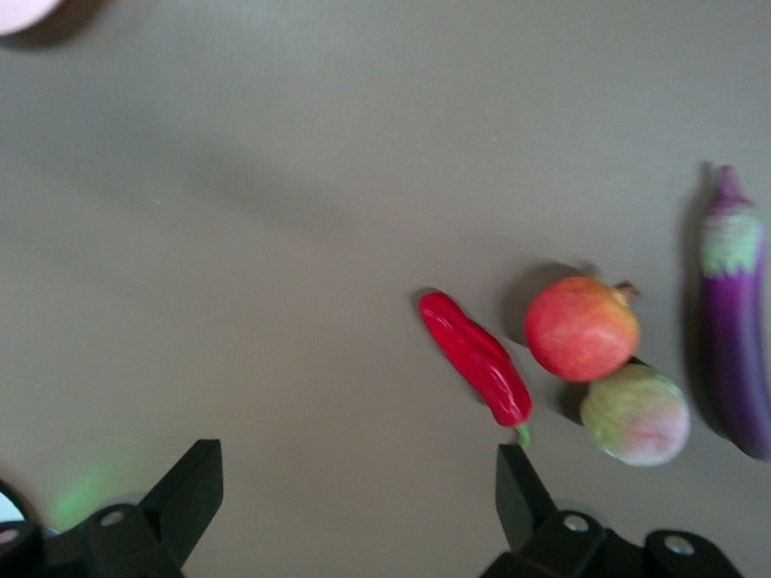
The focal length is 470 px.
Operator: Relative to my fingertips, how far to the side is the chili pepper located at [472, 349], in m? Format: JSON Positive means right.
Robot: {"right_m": 0.077}
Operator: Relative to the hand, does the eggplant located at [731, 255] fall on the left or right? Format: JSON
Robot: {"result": "right"}
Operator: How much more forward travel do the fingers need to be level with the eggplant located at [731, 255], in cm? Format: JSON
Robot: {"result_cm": 16.8}
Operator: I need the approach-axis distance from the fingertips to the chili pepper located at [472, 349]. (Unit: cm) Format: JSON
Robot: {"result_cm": 21.4}
